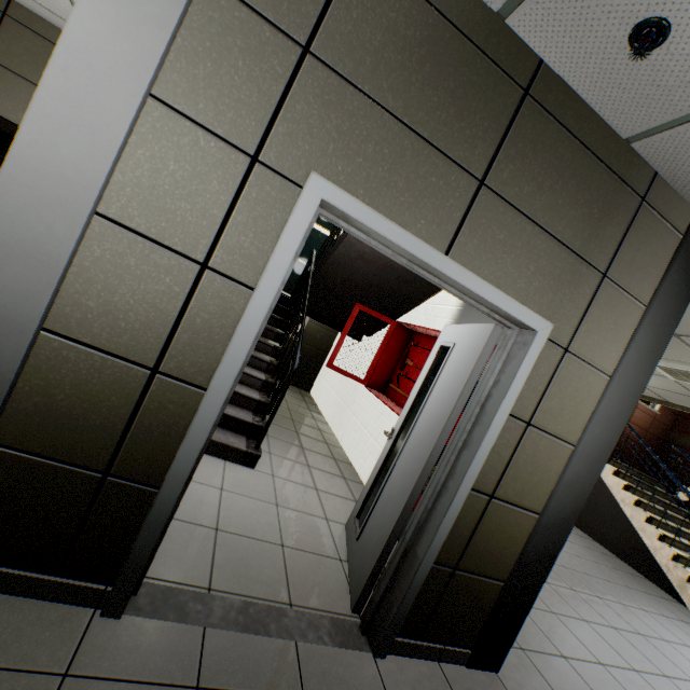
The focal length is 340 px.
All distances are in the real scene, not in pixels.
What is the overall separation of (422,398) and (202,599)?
198 centimetres

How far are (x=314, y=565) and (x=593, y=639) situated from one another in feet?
9.99

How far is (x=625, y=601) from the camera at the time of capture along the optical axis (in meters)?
4.76

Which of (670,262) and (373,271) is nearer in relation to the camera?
(670,262)

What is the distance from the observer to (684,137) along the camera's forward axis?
1782mm

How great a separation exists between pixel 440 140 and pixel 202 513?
9.12 feet

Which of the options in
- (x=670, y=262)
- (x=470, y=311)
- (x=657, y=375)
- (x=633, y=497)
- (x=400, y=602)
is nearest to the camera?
(x=400, y=602)

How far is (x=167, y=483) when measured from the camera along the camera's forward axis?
60.0 inches

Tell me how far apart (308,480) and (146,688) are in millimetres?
2441

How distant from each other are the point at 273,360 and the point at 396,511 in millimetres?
2784

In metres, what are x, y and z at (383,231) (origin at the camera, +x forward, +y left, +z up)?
(1.60, -0.18, 0.53)

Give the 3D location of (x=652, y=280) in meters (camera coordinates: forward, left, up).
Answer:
(2.19, -1.95, 0.41)

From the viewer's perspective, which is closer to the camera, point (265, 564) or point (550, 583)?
point (265, 564)

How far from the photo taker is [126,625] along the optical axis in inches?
61.2

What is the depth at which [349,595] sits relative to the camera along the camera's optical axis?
239cm

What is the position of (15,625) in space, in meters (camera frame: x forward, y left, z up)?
(1.37, 1.31, -1.11)

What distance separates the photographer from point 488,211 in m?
1.80

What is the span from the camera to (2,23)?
12.3 ft

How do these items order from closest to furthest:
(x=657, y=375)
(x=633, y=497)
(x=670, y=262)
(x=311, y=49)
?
(x=311, y=49) → (x=670, y=262) → (x=657, y=375) → (x=633, y=497)

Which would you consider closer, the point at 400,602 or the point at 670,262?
the point at 400,602

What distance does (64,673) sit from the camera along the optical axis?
4.26 feet

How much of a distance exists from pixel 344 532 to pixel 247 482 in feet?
3.25

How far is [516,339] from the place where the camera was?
2.05m
